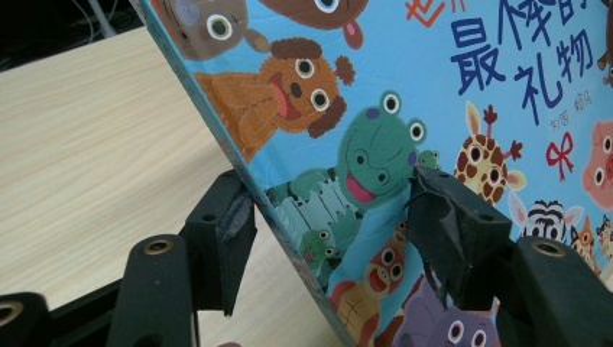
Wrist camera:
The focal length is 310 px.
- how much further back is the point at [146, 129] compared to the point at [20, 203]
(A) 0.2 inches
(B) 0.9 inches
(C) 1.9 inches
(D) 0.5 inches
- C
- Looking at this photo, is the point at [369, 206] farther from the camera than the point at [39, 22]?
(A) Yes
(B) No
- B
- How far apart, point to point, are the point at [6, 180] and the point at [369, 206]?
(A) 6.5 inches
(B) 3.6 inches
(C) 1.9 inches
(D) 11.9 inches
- D
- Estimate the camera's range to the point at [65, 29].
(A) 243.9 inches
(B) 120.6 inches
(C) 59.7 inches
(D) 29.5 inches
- C
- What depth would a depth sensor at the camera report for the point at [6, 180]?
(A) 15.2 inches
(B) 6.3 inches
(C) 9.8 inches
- C
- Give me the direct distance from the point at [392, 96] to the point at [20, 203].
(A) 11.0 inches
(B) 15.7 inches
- A
